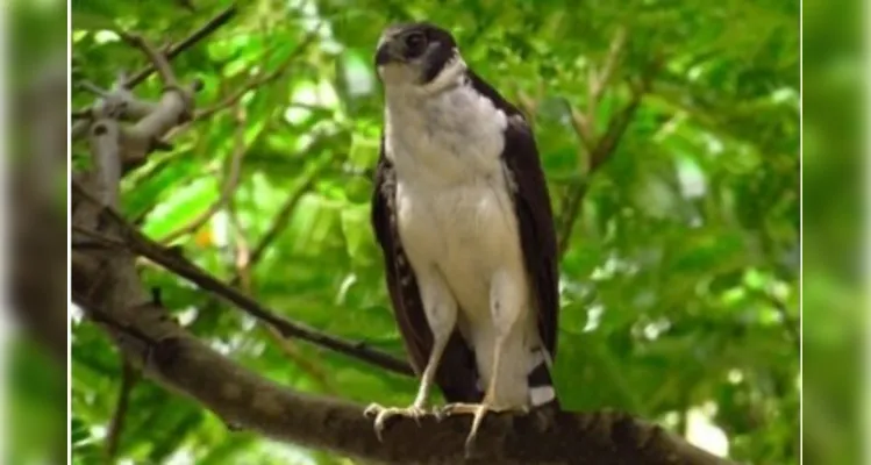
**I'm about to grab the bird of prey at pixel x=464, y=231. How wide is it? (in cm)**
14cm.

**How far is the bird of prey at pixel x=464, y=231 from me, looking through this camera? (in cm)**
153cm.

